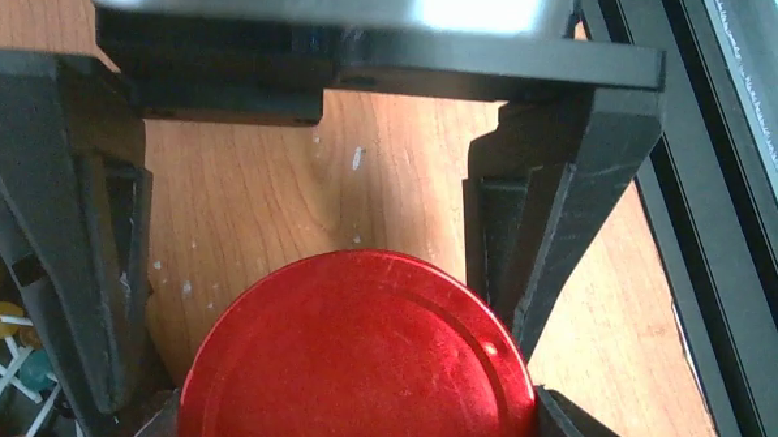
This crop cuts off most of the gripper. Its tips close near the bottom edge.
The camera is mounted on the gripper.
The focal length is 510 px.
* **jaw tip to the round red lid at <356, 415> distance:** 0.9 cm
